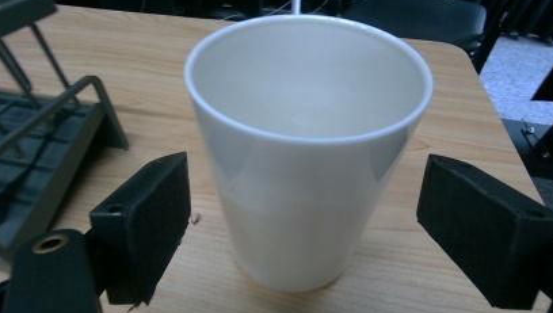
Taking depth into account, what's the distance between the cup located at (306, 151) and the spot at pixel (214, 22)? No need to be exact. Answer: 363 millimetres
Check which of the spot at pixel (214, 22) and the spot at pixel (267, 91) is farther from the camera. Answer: the spot at pixel (214, 22)
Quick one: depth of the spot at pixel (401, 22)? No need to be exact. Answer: 807 millimetres
